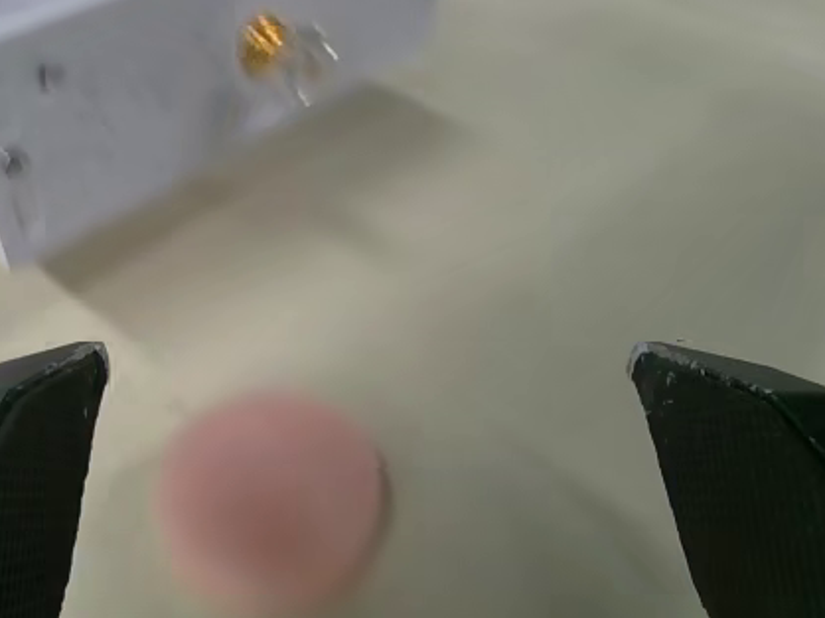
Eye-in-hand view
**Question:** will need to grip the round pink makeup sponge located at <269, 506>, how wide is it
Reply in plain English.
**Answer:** The real-world width of the round pink makeup sponge located at <269, 506> is close to 54 mm.

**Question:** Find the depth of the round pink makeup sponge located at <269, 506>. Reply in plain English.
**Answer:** From the lens, the round pink makeup sponge located at <269, 506> is about 185 mm away.

